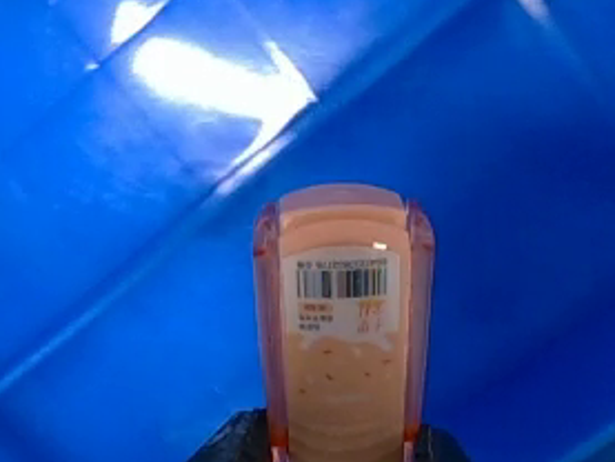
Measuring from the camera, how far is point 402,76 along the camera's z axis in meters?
0.208

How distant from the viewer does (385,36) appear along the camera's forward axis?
8.12 inches

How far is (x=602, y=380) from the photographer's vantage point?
0.183 meters

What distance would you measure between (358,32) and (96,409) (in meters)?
0.119

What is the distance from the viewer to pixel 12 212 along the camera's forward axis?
224mm

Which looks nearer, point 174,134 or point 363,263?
point 363,263

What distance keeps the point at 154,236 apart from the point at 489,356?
0.296 ft

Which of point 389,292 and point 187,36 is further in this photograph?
point 187,36

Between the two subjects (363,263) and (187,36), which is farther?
(187,36)

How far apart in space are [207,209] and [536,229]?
0.081m

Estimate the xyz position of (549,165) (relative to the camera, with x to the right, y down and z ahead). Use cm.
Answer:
(5.8, -1.6, 21.0)

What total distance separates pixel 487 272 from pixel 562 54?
54mm

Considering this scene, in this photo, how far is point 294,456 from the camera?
0.446 feet

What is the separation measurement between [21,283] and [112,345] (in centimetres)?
2.7

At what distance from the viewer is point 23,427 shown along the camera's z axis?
23.6cm

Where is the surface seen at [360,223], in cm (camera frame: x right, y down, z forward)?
(0.8, -0.1, 12.7)

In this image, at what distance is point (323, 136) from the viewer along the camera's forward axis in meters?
0.213

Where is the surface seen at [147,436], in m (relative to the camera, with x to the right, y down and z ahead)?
(-0.043, 0.056, 0.235)

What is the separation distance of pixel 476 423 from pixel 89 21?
13.1 centimetres

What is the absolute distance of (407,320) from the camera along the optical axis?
130 millimetres

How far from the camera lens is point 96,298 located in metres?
0.227
